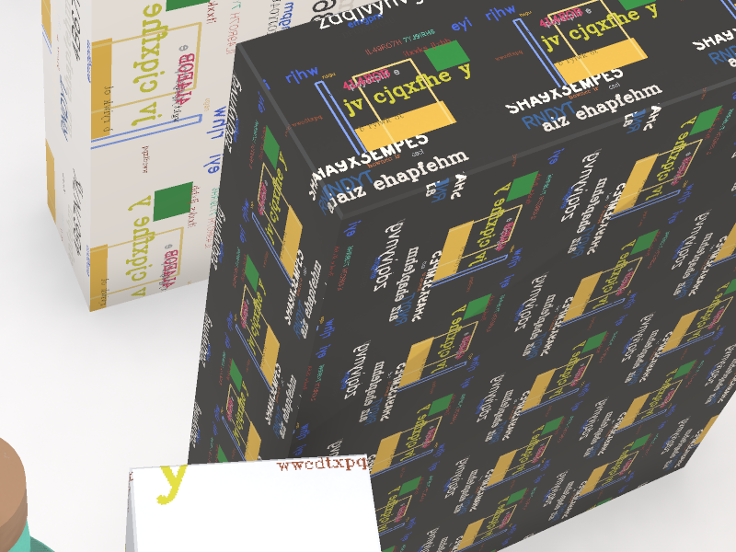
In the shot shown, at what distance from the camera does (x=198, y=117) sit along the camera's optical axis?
61.5 cm

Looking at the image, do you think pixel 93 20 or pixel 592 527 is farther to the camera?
pixel 592 527

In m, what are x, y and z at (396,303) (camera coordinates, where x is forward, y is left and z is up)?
(0.429, -0.007, -0.007)

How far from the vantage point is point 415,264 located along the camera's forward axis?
1.365 ft

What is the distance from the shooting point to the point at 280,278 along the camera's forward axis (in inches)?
16.99

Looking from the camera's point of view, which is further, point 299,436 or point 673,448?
point 673,448

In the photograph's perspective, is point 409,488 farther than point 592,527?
No

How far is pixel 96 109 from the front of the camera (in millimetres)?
587

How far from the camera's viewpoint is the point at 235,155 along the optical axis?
43.1 cm

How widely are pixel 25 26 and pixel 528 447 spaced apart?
34.6cm

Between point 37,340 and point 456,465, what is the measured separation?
0.217 metres

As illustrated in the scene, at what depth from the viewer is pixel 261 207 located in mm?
426

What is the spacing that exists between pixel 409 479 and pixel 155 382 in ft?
0.576

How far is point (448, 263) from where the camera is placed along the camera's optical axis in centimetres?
42.5

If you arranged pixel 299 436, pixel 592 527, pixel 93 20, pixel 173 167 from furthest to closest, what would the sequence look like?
pixel 592 527
pixel 173 167
pixel 93 20
pixel 299 436

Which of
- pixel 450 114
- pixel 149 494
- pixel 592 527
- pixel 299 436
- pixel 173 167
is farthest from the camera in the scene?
pixel 592 527

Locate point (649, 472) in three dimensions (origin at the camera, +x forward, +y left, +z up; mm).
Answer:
(679, -115, -81)

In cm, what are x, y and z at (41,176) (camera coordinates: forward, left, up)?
(73.4, 14.5, 4.4)

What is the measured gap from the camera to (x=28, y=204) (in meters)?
0.725

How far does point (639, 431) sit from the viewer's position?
0.626 m

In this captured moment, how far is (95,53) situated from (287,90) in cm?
18.3

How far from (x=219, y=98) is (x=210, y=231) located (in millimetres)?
88

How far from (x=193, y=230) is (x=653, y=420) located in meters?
0.201
